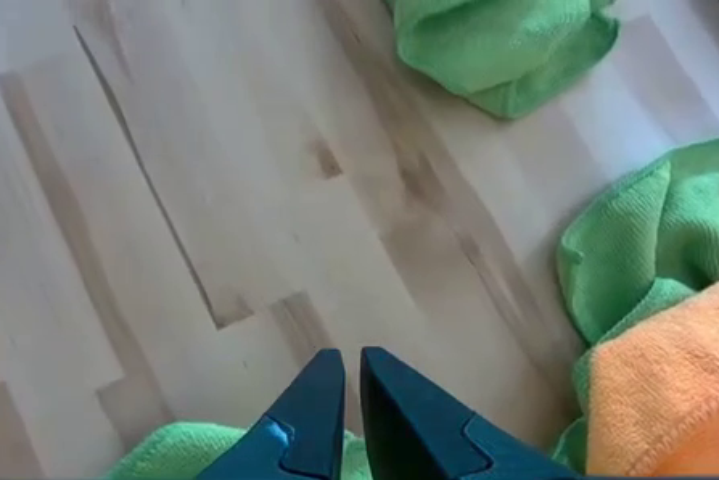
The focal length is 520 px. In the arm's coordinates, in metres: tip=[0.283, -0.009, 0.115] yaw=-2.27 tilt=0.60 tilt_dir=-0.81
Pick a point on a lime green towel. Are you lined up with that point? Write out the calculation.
Lime green towel: pixel (689, 226)
Going straight down, the gripper lands at: (313, 397)
Gap right in the picture ≈ 0.185 m
Gap up in the picture ≈ 0.083 m
Picture right, in the arm's axes = (cos(yaw), sin(yaw)) = (cos(-2.27), sin(-2.27)) = (-0.644, -0.765)
Picture up, in the arm's axes = (-sin(yaw), cos(yaw)) = (0.765, -0.644)
Move = gap right × picture right + gap up × picture up = 0.185 × (-0.644, -0.765) + 0.083 × (0.765, -0.644) = (-0.056, -0.195) m
Goal = tip + move = (0.283, -0.009) + (-0.056, -0.195) = (0.227, -0.204) m
Distance to move = √((-0.056)² + (-0.195)²) = 0.203 m
Lined up (within 0.02 m)? 0.203 ≥ 0.02, so no
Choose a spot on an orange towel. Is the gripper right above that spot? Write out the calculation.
Orange towel: pixel (710, 380)
Going straight down, the gripper lands at: (313, 397)
Gap right in the picture ≈ 0.144 m
Gap up in the picture ≈ 0.005 m
Picture right, in the arm's axes = (cos(yaw), sin(yaw)) = (cos(-2.27), sin(-2.27)) = (-0.644, -0.765)
Picture up, in the arm's axes = (-sin(yaw), cos(yaw)) = (0.765, -0.644)
Move = gap right × picture right + gap up × picture up = 0.144 × (-0.644, -0.765) + 0.005 × (0.765, -0.644) = (-0.089, -0.113) m
Goal = tip + move = (0.283, -0.009) + (-0.089, -0.113) = (0.194, -0.122) m
Distance to move = √((-0.089)² + (-0.113)²) = 0.144 m
Lined up (within 0.02 m)? 0.144 ≥ 0.02, so no
